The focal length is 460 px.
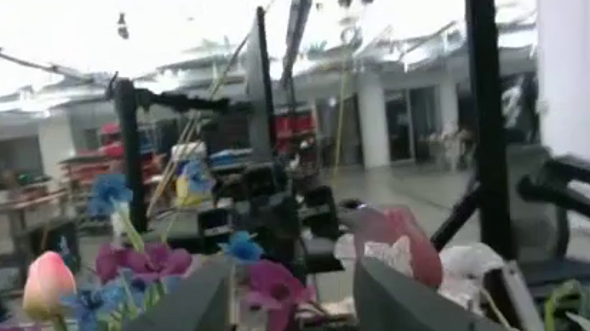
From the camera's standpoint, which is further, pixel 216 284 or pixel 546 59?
pixel 546 59

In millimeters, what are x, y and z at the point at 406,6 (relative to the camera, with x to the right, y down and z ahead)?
(935, -1353, 4137)

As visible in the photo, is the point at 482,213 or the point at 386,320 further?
the point at 482,213

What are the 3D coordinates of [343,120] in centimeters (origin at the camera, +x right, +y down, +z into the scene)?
(42.2, -39.9, 425.9)

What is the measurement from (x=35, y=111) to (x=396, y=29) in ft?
11.087

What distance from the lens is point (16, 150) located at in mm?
4088

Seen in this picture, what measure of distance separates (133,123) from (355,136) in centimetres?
337.4

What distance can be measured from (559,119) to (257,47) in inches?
127.36

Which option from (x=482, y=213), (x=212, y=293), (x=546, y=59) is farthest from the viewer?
(x=546, y=59)

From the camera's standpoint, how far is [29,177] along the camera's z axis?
4.092 metres

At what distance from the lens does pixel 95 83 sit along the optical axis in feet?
13.958

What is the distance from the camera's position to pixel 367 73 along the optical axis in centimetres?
427.7

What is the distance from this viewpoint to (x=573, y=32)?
344.0 centimetres

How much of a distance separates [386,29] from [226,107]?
320.6 centimetres

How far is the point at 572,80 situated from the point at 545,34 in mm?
375

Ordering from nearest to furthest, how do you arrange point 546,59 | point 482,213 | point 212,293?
point 212,293 < point 482,213 < point 546,59

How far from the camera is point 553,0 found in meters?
3.446

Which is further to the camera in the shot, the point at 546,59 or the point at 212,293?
the point at 546,59

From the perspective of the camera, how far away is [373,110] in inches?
168.49

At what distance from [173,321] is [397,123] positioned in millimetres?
4335

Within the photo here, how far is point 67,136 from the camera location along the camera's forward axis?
4211 millimetres

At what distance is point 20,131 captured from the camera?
13.492 feet

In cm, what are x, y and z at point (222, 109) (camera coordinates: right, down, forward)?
(-21.0, -15.9, 131.3)
